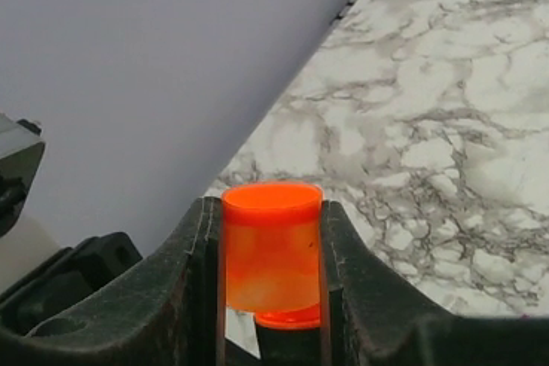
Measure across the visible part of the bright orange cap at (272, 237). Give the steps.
Actual span ~ 3.3 cm
Edges: (272, 183), (272, 311)
Span in pixels = 311 - 183 = 128 px
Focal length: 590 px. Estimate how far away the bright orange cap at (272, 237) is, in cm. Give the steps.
Distance from the camera = focal length * actual span / span in pixels = 590 * 3.3 / 128 = 15.2 cm
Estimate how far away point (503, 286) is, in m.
0.46
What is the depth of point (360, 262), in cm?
10.0
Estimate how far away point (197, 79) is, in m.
0.77
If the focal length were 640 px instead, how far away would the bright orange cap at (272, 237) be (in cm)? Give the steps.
Distance from the camera = focal length * actual span / span in pixels = 640 * 3.3 / 128 = 16.5 cm
